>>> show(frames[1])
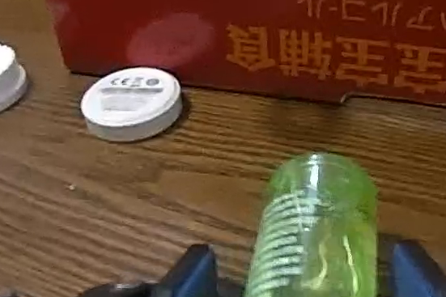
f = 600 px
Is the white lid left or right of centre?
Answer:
left
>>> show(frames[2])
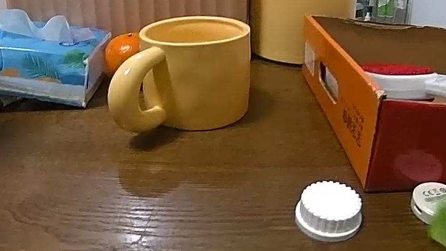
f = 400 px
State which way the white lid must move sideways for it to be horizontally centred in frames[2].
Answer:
left
